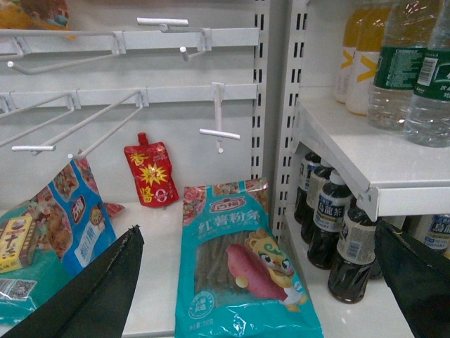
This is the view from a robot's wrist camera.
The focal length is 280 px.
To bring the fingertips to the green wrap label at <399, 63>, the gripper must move 219 millimetres right, 9 millimetres up and 325 millimetres forward.
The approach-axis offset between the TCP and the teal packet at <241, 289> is 197 millimetres.
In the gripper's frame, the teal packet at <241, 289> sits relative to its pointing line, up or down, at 284 millimetres down.
